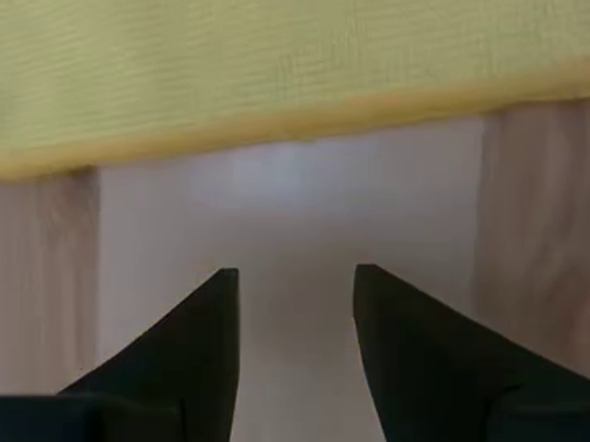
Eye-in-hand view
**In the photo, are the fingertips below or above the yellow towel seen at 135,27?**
Below.

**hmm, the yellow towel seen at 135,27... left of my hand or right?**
Left.

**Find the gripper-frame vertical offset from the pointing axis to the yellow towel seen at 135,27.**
2.0 in up.

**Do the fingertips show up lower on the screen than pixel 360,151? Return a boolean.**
True.

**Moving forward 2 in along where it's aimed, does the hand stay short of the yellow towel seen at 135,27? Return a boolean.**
False

